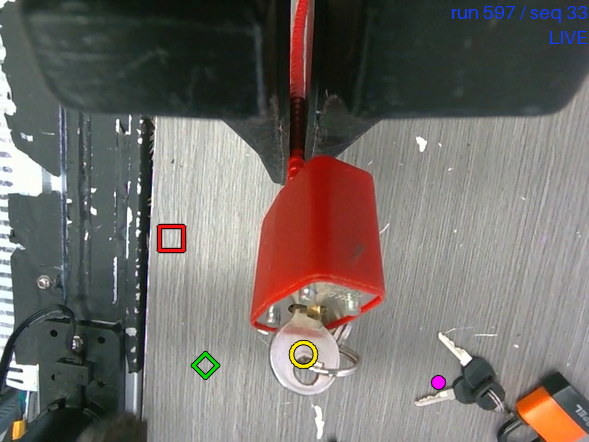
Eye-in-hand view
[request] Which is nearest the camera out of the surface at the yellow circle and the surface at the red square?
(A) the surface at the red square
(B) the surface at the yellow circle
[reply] B
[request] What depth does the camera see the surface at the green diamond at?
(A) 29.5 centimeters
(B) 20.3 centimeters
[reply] A
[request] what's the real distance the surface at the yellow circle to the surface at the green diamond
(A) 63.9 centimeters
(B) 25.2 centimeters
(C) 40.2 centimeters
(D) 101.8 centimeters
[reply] B
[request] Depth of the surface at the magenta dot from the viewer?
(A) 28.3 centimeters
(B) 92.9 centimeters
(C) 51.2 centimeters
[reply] A
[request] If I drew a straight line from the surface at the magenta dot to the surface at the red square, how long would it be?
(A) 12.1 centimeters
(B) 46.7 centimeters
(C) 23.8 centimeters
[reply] C
